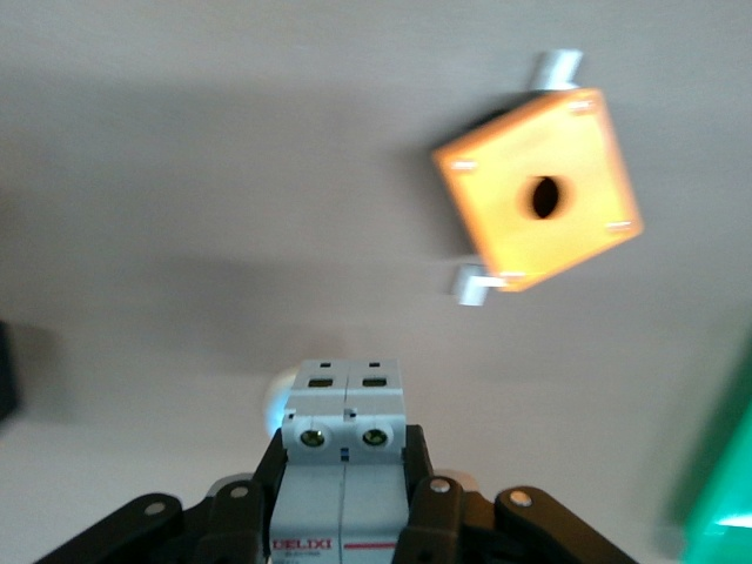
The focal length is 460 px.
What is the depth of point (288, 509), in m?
0.120
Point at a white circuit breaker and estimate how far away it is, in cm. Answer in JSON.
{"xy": [341, 510], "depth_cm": 12.0}
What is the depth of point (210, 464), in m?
0.350
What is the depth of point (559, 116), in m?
0.204
